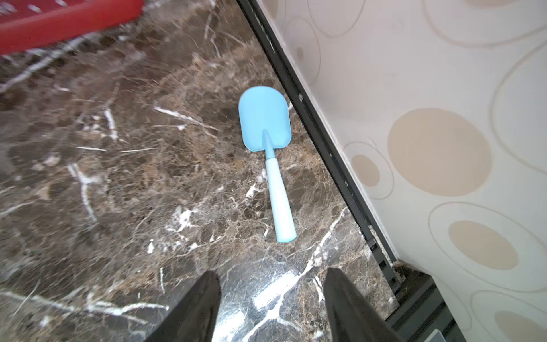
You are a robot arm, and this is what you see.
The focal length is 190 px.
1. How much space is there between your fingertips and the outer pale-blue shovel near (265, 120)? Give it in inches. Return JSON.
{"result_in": 8.1}
